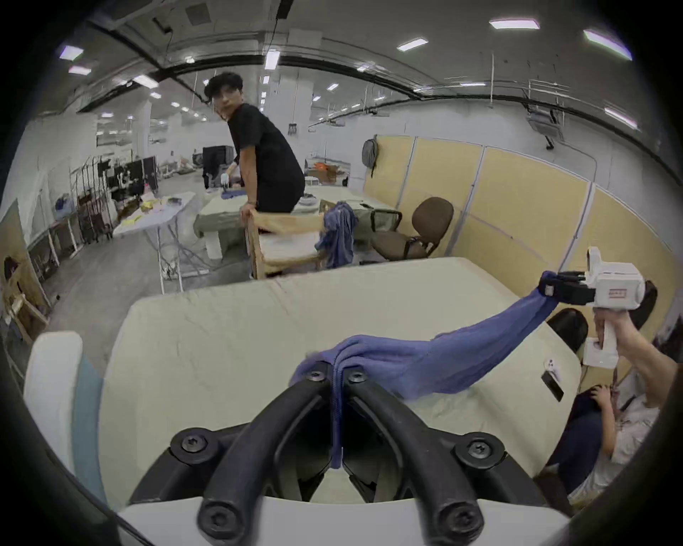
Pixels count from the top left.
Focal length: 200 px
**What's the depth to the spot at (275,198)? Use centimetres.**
Around 104 cm.

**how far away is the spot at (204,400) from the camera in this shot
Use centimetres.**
Around 37 cm.

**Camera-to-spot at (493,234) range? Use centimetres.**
Around 134 cm.

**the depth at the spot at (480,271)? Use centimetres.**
Around 117 cm.

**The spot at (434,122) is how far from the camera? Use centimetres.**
Around 507 cm.

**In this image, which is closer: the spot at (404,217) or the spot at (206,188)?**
The spot at (404,217).

